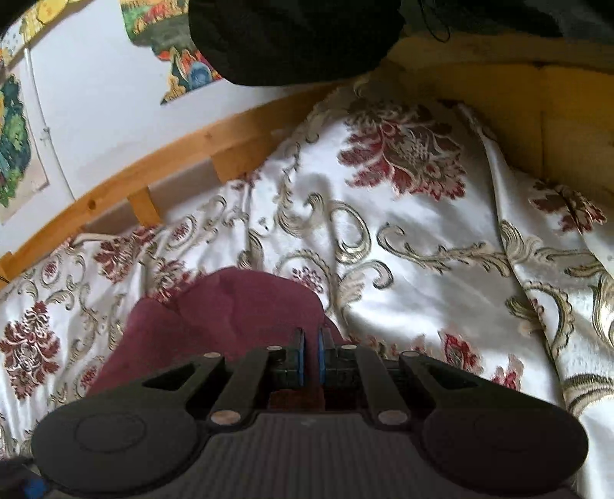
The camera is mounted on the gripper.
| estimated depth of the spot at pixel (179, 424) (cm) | 5.3 |
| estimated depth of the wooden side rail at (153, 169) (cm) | 46.0 |
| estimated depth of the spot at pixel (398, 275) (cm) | 22.7 |
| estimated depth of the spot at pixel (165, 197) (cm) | 50.8 |
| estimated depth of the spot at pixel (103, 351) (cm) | 32.2 |
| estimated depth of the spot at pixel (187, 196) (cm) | 52.1 |
